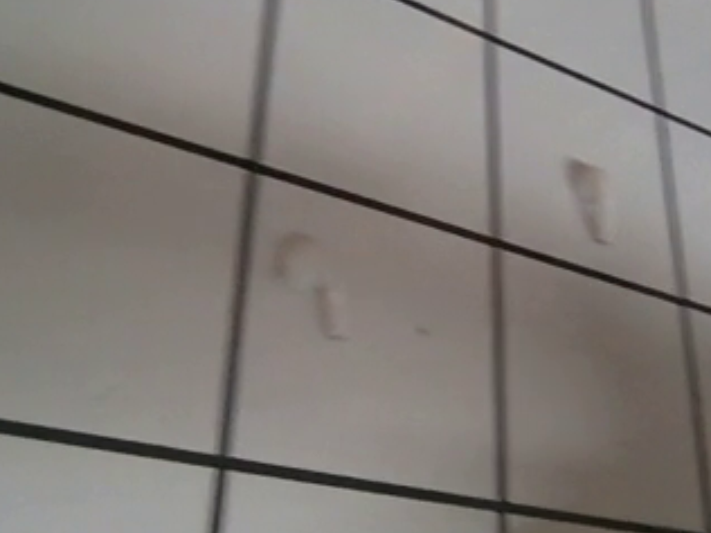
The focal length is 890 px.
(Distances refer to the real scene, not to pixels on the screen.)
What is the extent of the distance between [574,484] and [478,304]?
2.88 inches

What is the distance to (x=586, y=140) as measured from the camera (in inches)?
15.38

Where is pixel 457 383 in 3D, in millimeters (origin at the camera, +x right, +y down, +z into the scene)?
(36, 41, 307)

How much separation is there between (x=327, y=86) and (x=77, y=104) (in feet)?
0.306

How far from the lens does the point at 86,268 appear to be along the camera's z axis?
10.19 inches

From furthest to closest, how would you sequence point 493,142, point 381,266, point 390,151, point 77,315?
point 493,142, point 390,151, point 381,266, point 77,315

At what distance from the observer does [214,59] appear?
1.015ft

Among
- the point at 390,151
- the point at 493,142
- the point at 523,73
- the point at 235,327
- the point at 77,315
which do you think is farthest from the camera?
the point at 523,73

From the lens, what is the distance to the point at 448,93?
0.359m

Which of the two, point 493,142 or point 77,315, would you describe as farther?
point 493,142

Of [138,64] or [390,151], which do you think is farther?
[390,151]

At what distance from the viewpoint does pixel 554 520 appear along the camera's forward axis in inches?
12.01

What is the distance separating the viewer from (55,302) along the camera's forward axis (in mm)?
251

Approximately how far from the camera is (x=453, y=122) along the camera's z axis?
1.164 ft

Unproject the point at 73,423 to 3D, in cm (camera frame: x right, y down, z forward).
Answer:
(-7.6, 4.3, 24.0)

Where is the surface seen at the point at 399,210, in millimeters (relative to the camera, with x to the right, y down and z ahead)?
(16, -20, 324)

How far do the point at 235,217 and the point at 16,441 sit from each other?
9.8 centimetres

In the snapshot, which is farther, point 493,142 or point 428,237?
point 493,142

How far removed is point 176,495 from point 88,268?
7.0 cm

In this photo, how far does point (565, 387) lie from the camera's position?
0.330m

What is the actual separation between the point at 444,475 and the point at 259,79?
0.494 ft

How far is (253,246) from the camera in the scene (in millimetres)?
288
